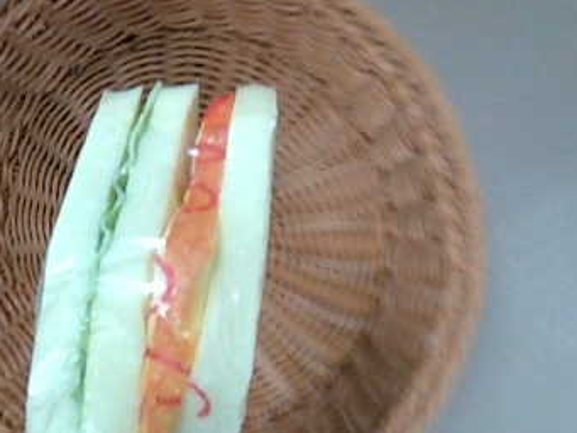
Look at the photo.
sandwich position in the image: (x=156, y=339)
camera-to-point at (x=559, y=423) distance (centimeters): 35.5
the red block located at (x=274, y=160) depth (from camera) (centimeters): Not in view
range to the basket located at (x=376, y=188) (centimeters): 33.6
